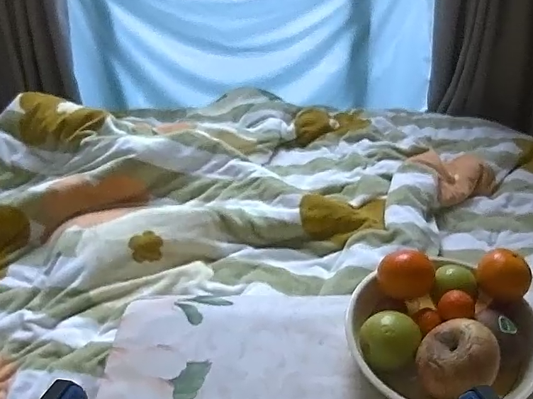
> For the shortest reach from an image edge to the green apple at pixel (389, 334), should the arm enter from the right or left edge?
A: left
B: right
B: right
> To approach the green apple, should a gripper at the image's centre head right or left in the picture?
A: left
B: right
B: right
